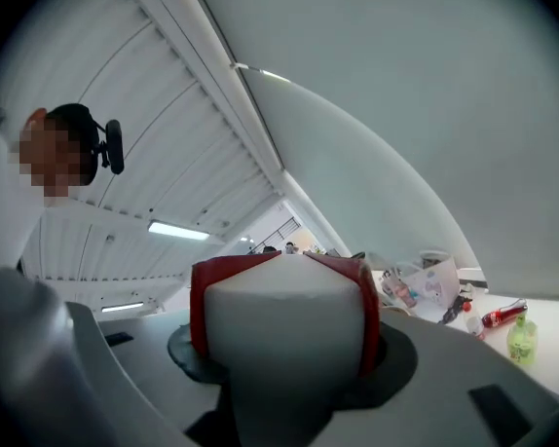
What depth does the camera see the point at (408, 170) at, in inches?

16.7 inches

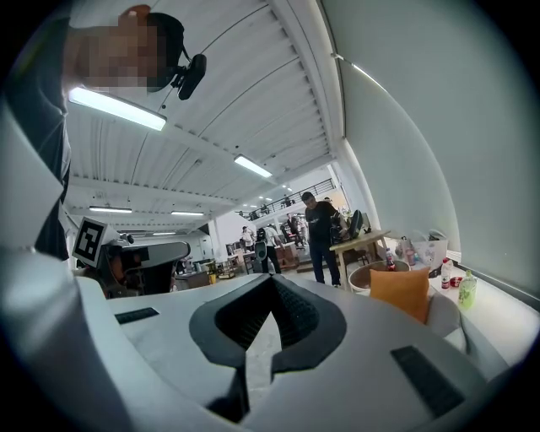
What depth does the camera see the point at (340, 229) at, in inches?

64.7 inches

